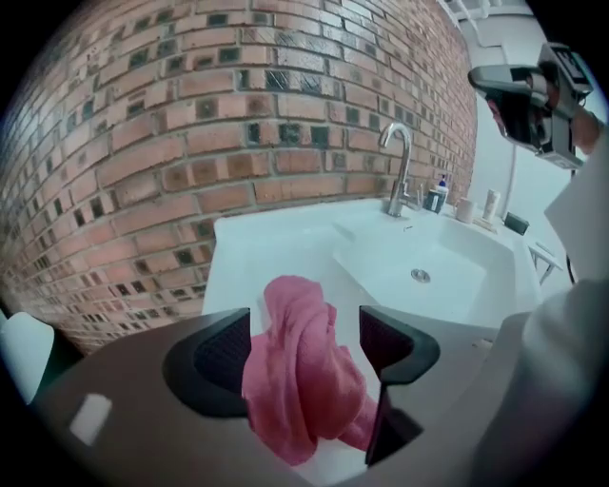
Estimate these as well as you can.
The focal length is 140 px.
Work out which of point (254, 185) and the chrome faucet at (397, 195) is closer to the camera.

The nearer one is point (254, 185).

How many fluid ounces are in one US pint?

16 fluid ounces

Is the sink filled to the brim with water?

No, it isn't.

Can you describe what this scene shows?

A wrist or hand-held gripper camera looks over a white sink with a curved metal faucet, set against a brick-patterned wall. A pink cloth is between the gripper's dark jaws, and a few small items stand at the far end of the sink. Another device is visible at the upper right.

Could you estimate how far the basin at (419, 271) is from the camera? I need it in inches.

I'd say 15.1 in.

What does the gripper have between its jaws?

It has a crumpled pink cloth between its jaws.

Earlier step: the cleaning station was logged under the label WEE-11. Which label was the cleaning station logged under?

WEE-11

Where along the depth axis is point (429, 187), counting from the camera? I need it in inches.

Depth: 22.1 in.

